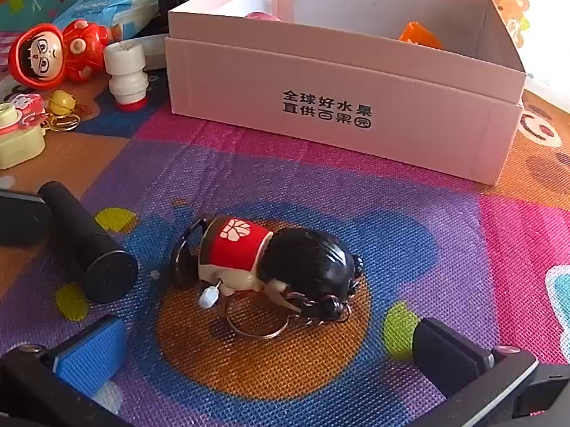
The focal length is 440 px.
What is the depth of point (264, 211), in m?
0.204
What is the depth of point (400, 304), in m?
0.164
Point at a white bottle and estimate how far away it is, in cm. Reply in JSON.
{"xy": [122, 56], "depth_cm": 24.6}
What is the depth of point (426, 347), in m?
0.124
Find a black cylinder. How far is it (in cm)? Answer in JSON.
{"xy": [103, 268], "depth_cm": 14.4}
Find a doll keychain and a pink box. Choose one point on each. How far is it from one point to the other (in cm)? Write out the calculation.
Doll keychain: pixel (302, 268), depth ≈ 14.3 cm
Pink box: pixel (328, 72), depth ≈ 21.3 cm
Gap in the image plane ≈ 9.3 cm
Depth gap = 21.3 − 14.3 = 7.0 cm
Total distance = √(gap in the image plane² + depth gap²) = √(9.3² + 7.0²) = 11.6 cm
